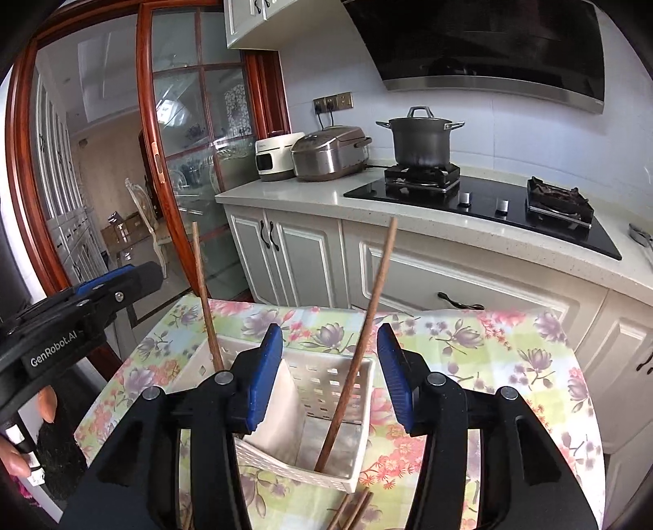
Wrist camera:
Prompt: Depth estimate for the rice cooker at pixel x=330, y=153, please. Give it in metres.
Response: 0.908 m.

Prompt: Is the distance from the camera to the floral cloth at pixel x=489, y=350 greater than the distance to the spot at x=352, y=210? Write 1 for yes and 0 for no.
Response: 0

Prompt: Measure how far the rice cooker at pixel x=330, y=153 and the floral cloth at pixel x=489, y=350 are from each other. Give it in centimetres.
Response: Best guess: 86.3 cm.

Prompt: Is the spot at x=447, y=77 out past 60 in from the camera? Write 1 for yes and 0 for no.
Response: 0

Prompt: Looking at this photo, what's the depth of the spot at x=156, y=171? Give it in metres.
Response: It's about 0.967 m away.

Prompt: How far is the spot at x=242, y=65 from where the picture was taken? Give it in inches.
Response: About 44.1 in.

